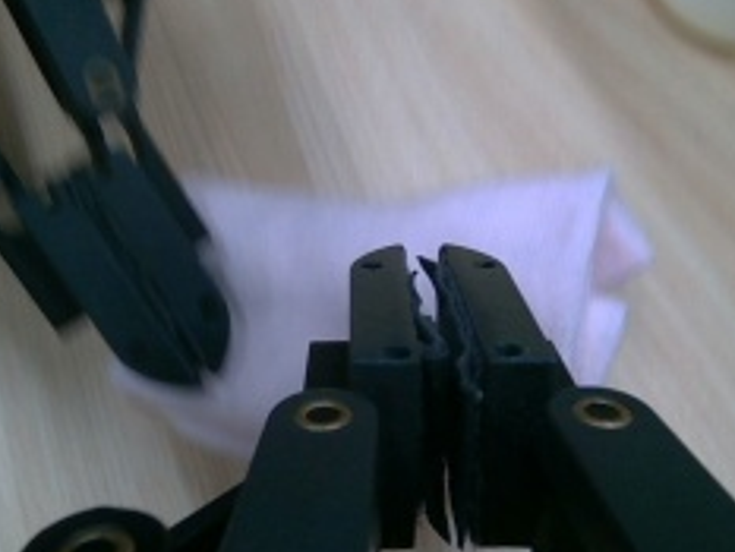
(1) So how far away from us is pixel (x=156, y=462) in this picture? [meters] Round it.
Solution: The depth is 0.13m.
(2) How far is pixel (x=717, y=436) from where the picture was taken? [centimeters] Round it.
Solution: Depth: 15cm.
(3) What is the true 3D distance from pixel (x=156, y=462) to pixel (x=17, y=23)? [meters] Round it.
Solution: Looks like 0.08m.
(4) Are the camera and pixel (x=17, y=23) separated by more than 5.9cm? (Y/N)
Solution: Y
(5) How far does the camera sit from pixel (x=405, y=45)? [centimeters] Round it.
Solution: I'd estimate 19cm.
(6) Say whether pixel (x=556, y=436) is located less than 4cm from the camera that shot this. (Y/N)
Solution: N
